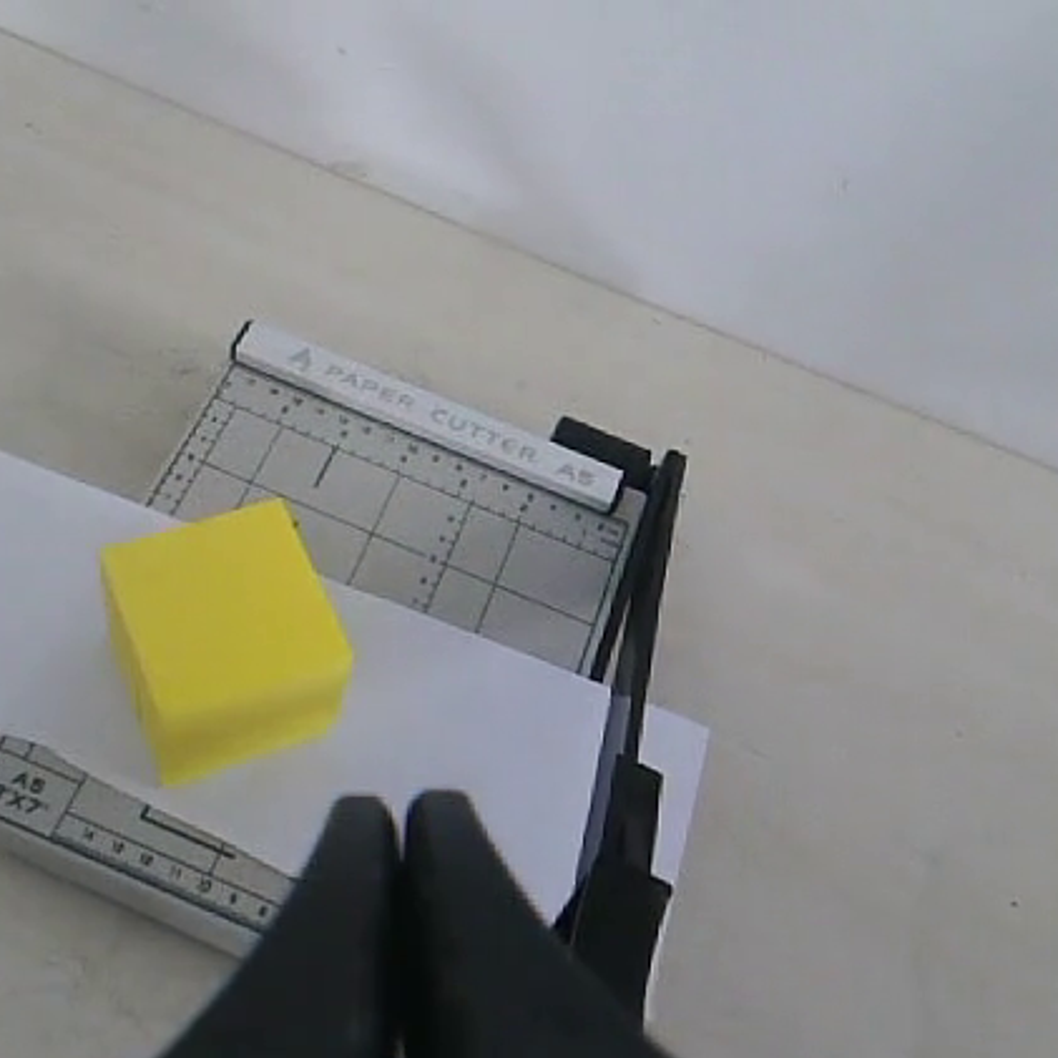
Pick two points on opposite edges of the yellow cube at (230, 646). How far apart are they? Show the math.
Real size ≈ 7.8 cm
Edge pixels: (188, 526), (267, 749)
Size in pixels = √((267 - 188)² + (749 - 526)²) = 237 px
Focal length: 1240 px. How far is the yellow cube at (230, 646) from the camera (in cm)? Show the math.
Distance = focal length · real size / size in pixels = 1240 · 7.8 / 237 = 40.8 cm
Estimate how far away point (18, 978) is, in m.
0.407
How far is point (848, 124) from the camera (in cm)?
49.7
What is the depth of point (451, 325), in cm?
58.2
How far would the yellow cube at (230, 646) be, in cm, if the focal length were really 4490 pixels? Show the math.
Distance = focal length · real size / size in pixels = 4490 · 7.8 / 237 = 147.8 cm
